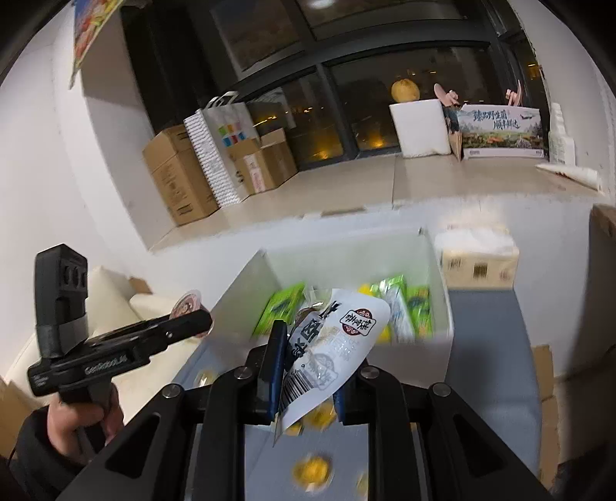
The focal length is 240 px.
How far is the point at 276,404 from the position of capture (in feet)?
0.23

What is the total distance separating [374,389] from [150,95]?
1.33 meters

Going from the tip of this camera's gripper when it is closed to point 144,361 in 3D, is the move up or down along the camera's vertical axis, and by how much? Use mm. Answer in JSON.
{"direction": "down", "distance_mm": 26}

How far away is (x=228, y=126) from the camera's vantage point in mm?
791

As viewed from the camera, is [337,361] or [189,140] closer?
[337,361]

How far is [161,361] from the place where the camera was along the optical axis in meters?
0.80

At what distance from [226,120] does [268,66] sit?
0.978 ft

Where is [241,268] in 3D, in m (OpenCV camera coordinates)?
(-0.173, 0.005, 0.642)

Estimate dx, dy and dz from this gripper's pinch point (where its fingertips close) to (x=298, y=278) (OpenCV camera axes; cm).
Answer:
(-1.0, -1.5, 30.5)

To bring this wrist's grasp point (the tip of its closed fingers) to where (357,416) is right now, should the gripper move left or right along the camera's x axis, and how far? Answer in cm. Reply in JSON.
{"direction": "right", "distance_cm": 1.7}

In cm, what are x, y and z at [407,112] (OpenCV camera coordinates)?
(30.9, -45.8, 54.5)

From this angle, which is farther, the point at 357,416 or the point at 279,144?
the point at 279,144

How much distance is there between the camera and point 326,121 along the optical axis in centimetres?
83.0

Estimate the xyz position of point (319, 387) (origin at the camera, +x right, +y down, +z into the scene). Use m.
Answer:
(0.006, 0.043, 0.077)

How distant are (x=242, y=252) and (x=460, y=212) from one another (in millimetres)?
508

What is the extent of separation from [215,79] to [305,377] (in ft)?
4.66

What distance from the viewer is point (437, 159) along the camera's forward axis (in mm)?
555

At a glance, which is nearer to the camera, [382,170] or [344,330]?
[344,330]

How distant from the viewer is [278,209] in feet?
1.92

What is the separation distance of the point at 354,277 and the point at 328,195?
242mm

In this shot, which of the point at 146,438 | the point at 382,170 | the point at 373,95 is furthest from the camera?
the point at 373,95

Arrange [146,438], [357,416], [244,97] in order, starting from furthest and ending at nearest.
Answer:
[244,97] > [357,416] > [146,438]

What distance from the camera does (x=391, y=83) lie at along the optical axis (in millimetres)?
639

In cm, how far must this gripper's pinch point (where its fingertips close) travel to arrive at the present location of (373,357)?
9.9

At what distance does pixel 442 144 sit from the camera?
0.56 metres

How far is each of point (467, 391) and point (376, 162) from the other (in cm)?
72.2

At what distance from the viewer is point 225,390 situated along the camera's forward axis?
0.07 metres
